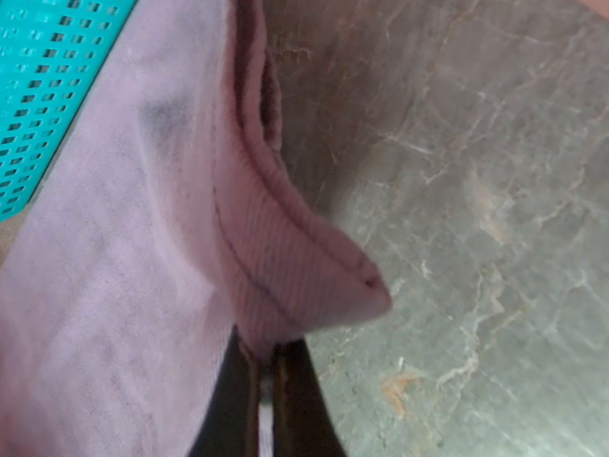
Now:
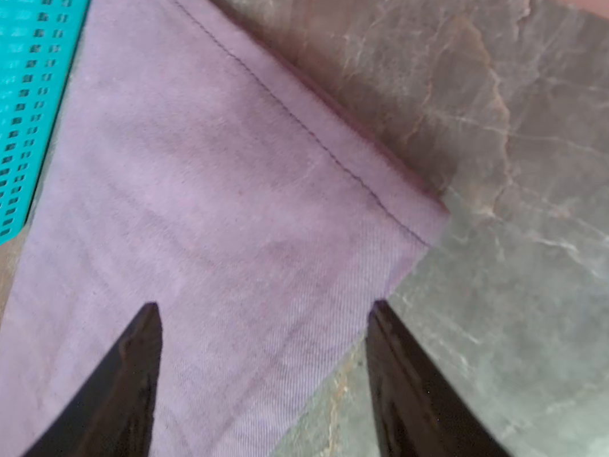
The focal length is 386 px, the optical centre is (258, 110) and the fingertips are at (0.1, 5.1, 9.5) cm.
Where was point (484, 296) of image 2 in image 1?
out of view
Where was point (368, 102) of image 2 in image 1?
[499, 171]
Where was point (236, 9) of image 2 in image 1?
[339, 31]
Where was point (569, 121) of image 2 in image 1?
out of view
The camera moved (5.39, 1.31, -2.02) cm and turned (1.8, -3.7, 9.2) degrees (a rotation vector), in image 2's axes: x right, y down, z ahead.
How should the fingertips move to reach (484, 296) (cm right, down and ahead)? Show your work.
Match in image 1: out of view, so can't triangulate
Depth ≈ 12.9 cm
Right of the camera ≈ 7.6 cm
Down from the camera ≈ 5.8 cm
Offset = (right, down, depth) - fingertips = (7.6, 5.8, 12.9) - (0.1, 5.1, 9.5) = (7.5, 0.7, 3.4) cm
Would the fingertips close on that exact spot? no
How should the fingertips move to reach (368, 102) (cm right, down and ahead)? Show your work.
Match in image 1: (499, 171)
Lens distortion: small
Without the rotation = (499, 171) rotated by (-1.8, 3.7, -9.2) degrees = (544, 143)
Shift in x = 544 - 368 = 176 px
Pixels from centre = 544 - 258 = 286 px
Depth = (focal length × move right - pixels from centre × move ahead) / shift = (386 × 5.39 - 286 × (-2.02)) / 176 = (2080.54 - (-577.72)) / 176 = 2658.26 / 176 = 15.1 cm
Right of the camera = (x - centre x) × depth / focal length = (368 - 258) × 15.1 / 386 = 4.3 cm
Down from the camera = (y - centre y) × depth / focal length = (102 - 110) × 15.1 / 386 = -0.3 cm
Offset = (right, down, depth) - fingertips = (4.3, -0.3, 15.1) - (0.1, 5.1, 9.5) = (4.2, -5.4, 5.6) cm
Would the fingertips close on that exact spot? no
